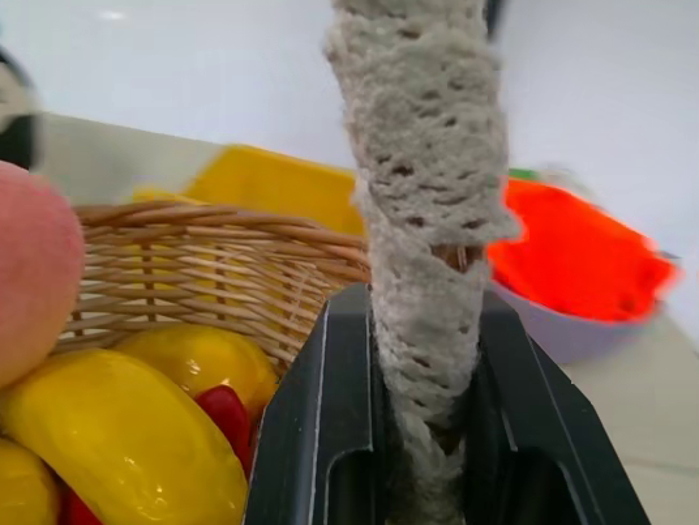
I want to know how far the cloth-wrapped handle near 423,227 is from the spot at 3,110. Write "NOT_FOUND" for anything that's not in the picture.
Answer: Roughly 404 millimetres.
